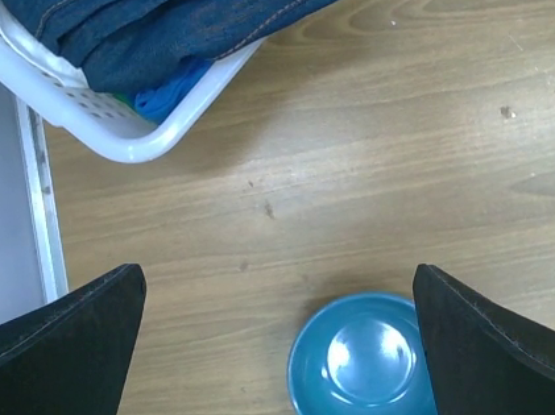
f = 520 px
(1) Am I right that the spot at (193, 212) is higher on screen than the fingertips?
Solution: Yes.
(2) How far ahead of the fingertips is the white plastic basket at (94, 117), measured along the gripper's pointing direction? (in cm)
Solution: ~16.1 centimetres.
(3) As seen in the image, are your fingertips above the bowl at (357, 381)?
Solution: Yes.
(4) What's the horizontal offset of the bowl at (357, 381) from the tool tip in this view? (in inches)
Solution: Right: 2.0 inches.
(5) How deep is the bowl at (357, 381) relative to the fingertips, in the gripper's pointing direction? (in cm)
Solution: ~6.9 centimetres.
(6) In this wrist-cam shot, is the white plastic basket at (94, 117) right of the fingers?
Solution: No.
